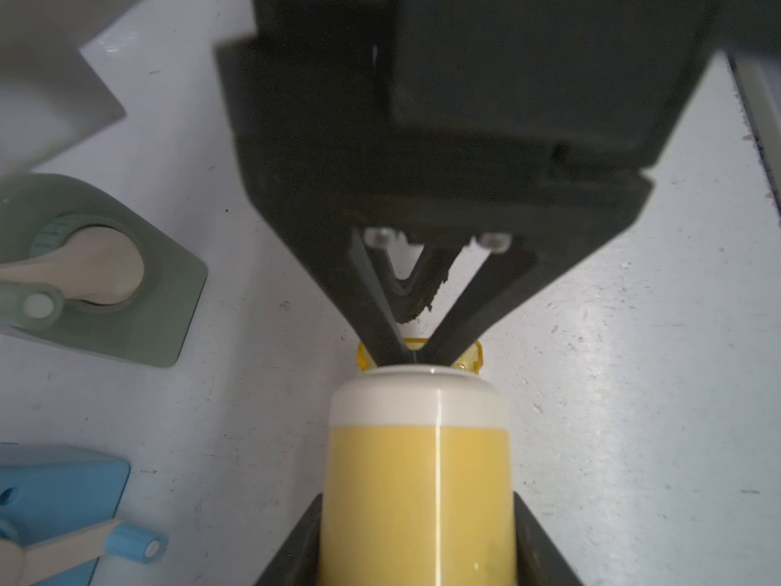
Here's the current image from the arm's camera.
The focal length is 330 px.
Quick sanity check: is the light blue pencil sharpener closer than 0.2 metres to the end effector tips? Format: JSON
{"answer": true}
